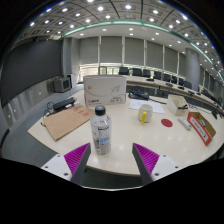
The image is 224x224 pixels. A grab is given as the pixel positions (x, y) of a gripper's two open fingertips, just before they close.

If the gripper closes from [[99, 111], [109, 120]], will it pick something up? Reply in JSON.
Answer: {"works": true}

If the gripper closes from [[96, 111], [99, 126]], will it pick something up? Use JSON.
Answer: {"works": true}

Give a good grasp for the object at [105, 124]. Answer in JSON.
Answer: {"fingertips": [[88, 117], [111, 113]]}

